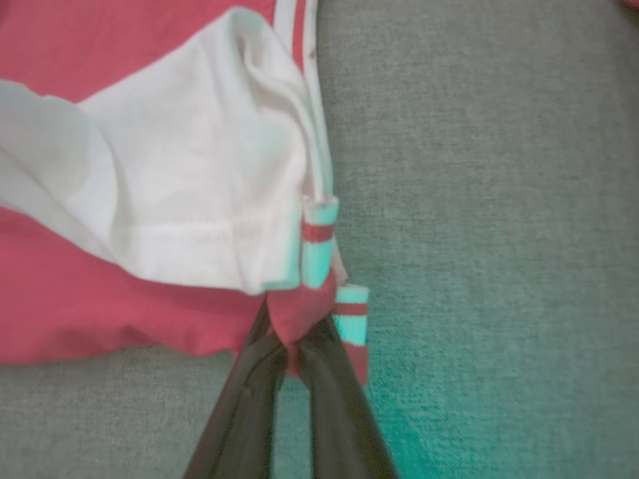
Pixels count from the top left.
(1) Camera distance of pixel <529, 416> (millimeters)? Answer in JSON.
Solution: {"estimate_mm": 100}
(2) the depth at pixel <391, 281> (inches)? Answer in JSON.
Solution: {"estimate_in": 4.3}
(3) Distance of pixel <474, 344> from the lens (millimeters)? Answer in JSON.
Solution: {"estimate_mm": 105}
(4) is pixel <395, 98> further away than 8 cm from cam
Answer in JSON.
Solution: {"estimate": true}
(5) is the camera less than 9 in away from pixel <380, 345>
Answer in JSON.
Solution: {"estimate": true}
